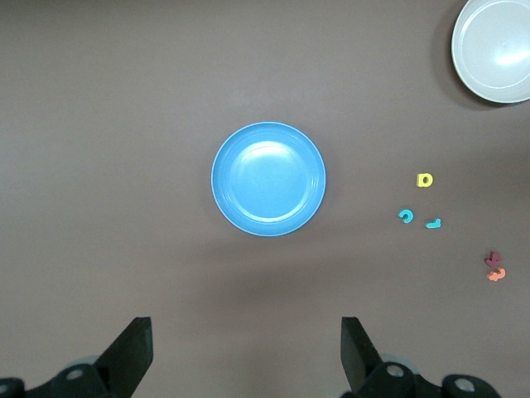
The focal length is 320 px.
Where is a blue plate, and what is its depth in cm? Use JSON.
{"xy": [267, 170], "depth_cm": 56.9}
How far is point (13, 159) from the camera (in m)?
0.578
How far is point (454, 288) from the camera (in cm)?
60.0
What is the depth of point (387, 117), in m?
0.563
